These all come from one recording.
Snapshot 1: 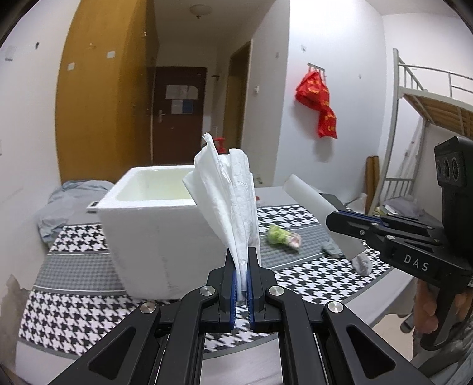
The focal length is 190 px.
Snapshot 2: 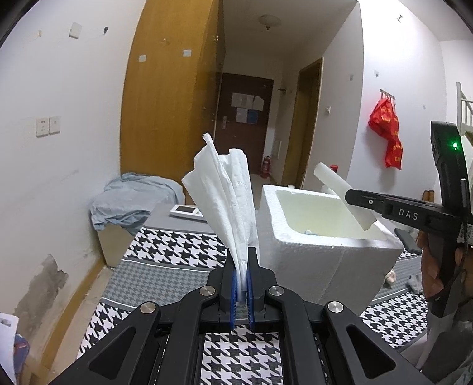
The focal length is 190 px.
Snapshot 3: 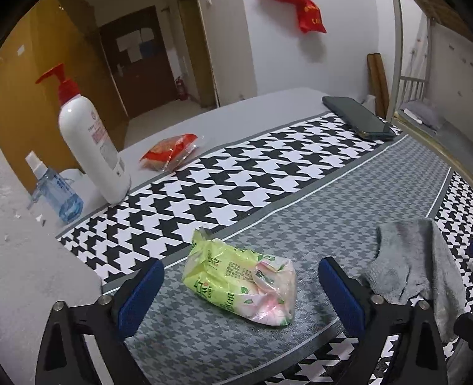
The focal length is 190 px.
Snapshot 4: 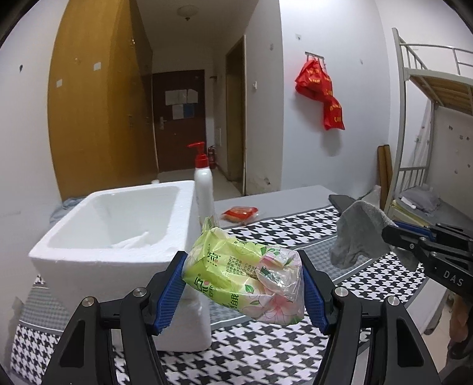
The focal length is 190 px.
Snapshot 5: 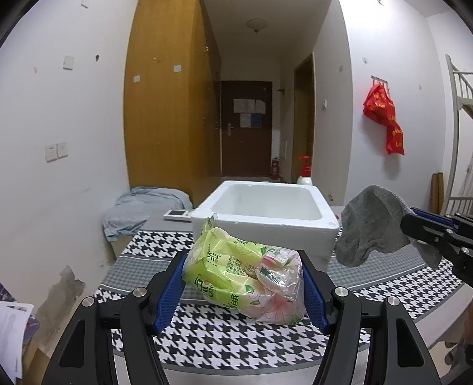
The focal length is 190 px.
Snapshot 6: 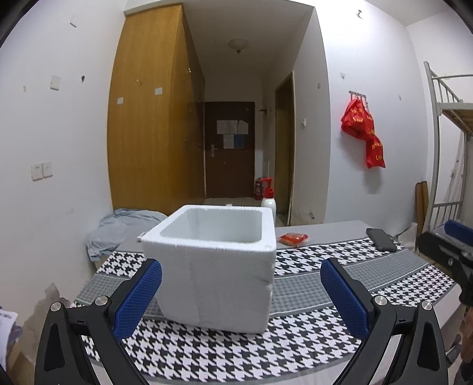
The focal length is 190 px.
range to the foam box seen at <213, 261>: 22cm.
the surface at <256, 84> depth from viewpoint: 366cm.
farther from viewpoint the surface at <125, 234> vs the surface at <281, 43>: The surface at <281, 43>.
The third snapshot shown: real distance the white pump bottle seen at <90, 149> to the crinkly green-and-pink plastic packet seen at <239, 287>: 20cm.
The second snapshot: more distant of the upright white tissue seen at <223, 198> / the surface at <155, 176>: The surface at <155, 176>.
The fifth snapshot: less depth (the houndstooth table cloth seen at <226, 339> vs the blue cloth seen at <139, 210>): The houndstooth table cloth.
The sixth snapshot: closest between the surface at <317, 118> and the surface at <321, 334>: The surface at <321, 334>.
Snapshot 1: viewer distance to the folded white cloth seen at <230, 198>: 12cm.
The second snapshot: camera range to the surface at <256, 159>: 400cm.
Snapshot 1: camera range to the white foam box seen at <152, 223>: 19cm.
